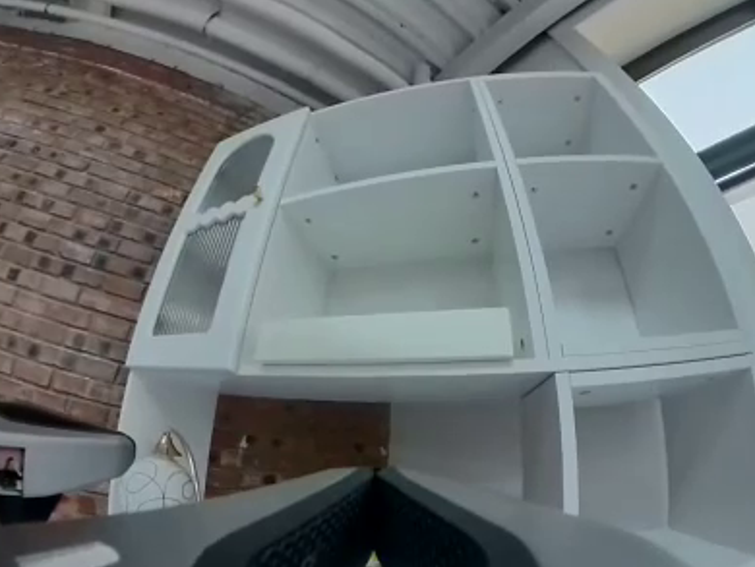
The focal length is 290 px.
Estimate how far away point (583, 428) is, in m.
0.546
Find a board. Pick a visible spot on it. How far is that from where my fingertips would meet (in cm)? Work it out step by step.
Where the fingertips would meet: pixel (358, 461), depth: about 10.7 cm
Board: pixel (384, 339), depth: about 33.7 cm
Ahead = object depth - fingertip depth = 33.7 - 10.7 = 23.0 cm
Right of the fingertips: about 1.6 cm
Down from the fingertips: about -3.6 cm
Distance = sqrt(ahead^2 + right^2 + down^2) = sqrt(23.0^2 + 1.6^2 + (-3.6)^2) = 23.3 cm
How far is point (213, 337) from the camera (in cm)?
40.5
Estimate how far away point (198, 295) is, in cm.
46.7
